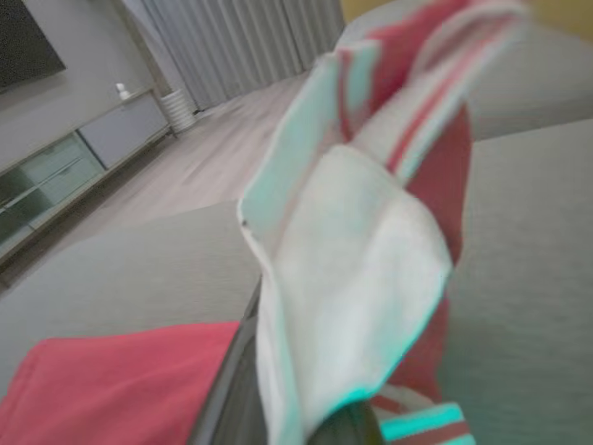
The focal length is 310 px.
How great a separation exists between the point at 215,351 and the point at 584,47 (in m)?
0.675

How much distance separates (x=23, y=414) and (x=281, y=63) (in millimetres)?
3683

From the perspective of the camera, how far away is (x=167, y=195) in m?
1.729

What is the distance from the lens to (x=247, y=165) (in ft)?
5.397

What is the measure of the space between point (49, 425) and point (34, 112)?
267.6 centimetres

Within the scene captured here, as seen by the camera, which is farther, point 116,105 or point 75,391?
point 116,105

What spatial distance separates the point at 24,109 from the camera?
6.561 feet

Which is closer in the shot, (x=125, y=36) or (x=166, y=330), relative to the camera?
(x=166, y=330)

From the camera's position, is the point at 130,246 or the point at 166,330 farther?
the point at 130,246

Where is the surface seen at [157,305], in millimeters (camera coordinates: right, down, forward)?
(-124, 74, 262)

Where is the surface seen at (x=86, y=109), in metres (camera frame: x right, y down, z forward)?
(-1.685, -0.911, 2.417)

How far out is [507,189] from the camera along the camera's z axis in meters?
0.232

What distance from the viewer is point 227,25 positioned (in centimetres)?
325.5

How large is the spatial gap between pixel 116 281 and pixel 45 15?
9.937 feet

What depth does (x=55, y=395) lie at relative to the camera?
18.8 centimetres

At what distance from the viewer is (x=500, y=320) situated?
0.494 feet

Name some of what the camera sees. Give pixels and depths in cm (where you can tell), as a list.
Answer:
- low TV cabinet (30, 191): 171.5 cm
- cloth (345, 272)

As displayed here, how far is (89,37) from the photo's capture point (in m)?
2.578
